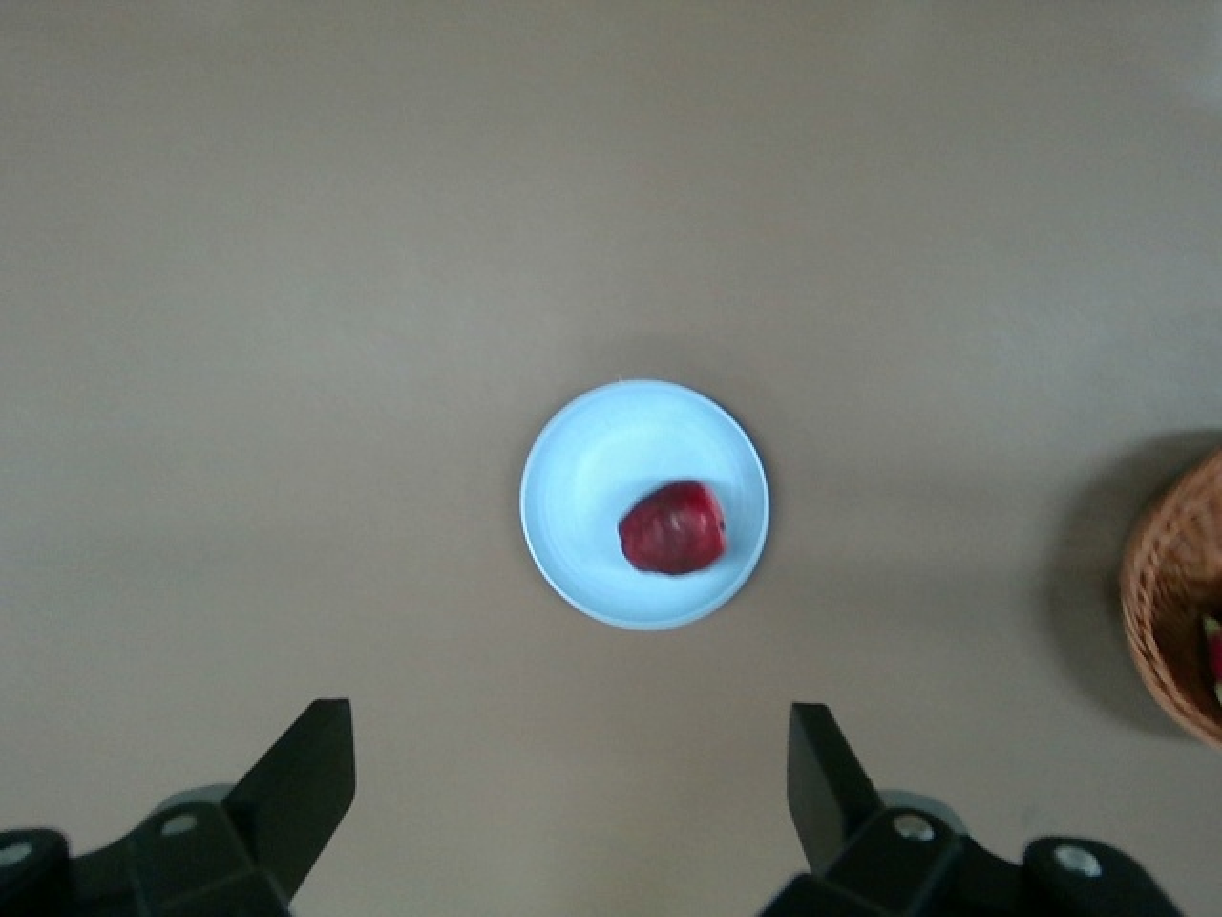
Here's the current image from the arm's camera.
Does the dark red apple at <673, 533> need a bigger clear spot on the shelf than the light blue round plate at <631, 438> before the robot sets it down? no
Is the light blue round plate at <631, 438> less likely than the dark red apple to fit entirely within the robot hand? yes
